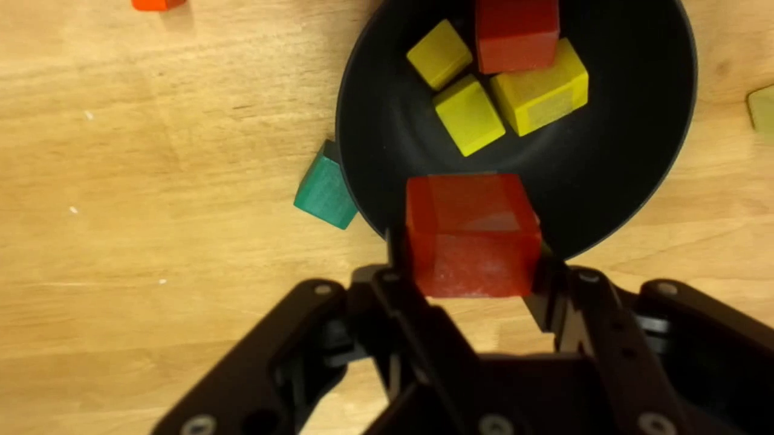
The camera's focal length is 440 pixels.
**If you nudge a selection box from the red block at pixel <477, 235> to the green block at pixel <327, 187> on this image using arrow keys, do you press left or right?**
left

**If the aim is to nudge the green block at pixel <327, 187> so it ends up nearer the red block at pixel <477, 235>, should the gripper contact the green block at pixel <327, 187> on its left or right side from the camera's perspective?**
left

